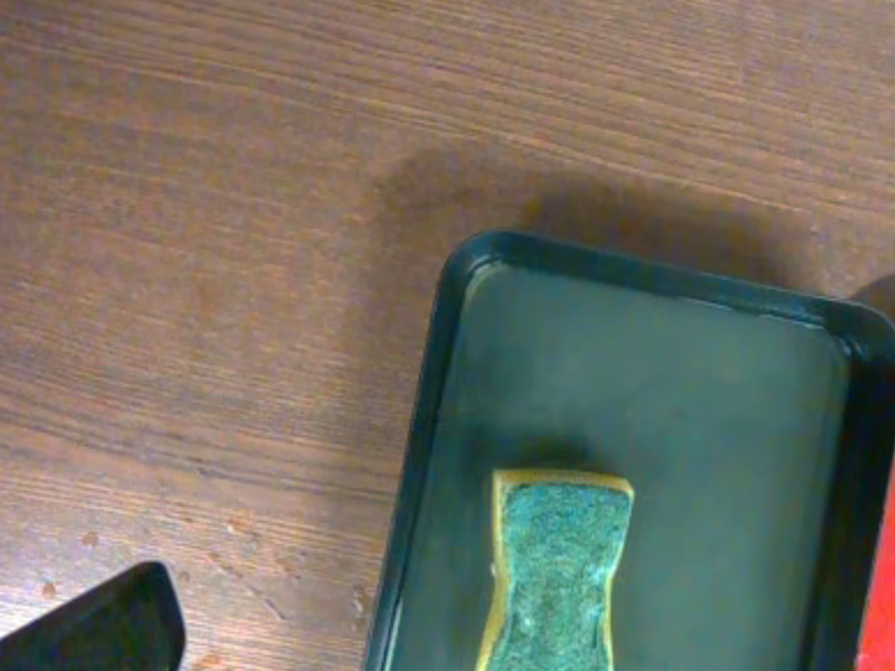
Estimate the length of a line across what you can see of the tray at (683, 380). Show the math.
Physical size ≈ 19.3 cm
Opposite edges: (403, 485), (866, 576)
Size in pixels = √((866 − 403)² + (576 − 485)²) = 472 px
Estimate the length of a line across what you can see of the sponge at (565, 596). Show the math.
Physical size ≈ 4.6 cm
Opposite edges: (493, 590), (608, 601)
Size in pixels = √((608 − 493)² + (601 − 590)²) = 116 px
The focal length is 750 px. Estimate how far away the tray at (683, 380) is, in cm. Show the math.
Depth = focal length × physical size ÷ size in pixels = 750 × 19.3 ÷ 472 = 30.7 cm
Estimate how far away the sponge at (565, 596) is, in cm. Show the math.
Depth = focal length × physical size ÷ size in pixels = 750 × 4.6 ÷ 116 = 29.7 cm
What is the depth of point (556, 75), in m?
0.337
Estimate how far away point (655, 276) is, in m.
0.311
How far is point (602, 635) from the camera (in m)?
0.296
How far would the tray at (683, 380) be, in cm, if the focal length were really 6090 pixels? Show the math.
Depth = focal length × physical size ÷ size in pixels = 6090 × 19.3 ÷ 472 = 249.0 cm
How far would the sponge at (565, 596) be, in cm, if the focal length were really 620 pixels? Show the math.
Depth = focal length × physical size ÷ size in pixels = 620 × 4.6 ÷ 116 = 24.6 cm
